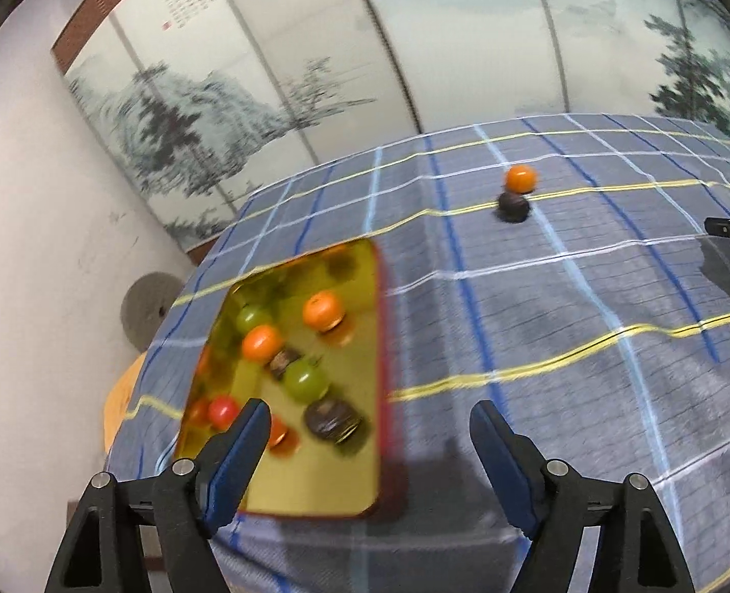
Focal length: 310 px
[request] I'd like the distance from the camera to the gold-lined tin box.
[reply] 19 centimeters
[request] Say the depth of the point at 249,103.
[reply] 102 centimeters
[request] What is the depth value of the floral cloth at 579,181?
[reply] can't see any floral cloth
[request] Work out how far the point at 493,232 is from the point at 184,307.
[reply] 47 centimeters
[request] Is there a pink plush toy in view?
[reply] no
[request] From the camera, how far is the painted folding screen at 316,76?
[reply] 87 centimeters
